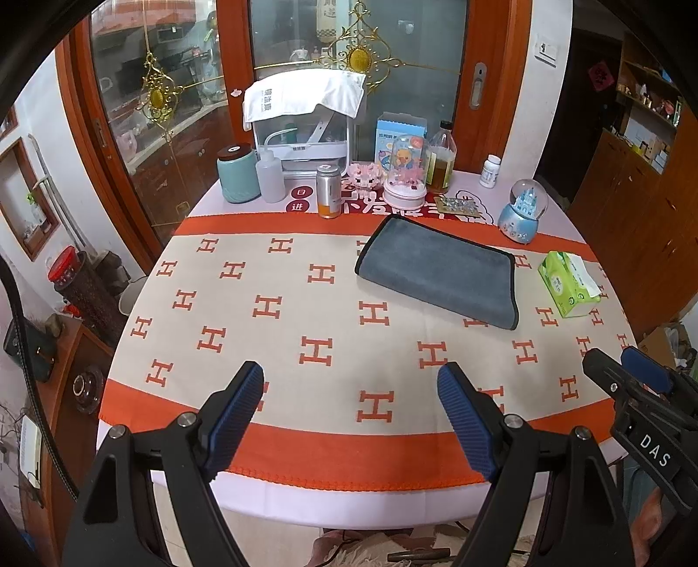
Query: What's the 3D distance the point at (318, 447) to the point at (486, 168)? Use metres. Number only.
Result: 0.819
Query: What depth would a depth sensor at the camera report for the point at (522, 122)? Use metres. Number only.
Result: 0.591
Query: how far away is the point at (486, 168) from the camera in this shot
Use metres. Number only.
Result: 0.666
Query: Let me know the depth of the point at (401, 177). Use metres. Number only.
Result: 0.572
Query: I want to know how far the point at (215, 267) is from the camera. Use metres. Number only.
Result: 0.491
